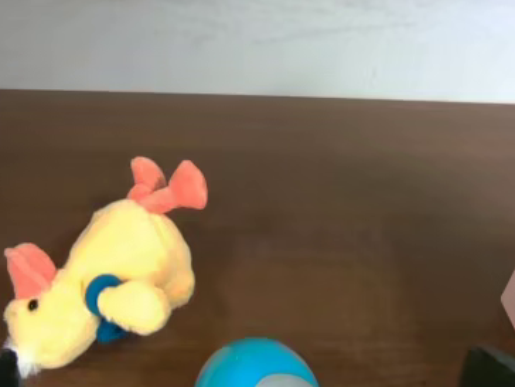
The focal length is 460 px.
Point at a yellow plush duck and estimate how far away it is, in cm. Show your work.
Location: (123, 281)
Endpoints: (7, 343), (206, 202)
Size in pixels = sqrt((206 - 7)^2 + (343 - 202)^2) = 244 px
True size: about 13.3 cm
Depth = focal length * true size / size in pixels = 460 * 13.3 / 244 = 25.1 cm
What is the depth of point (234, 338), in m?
0.28
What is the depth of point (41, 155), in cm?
46.4
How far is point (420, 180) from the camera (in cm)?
43.5
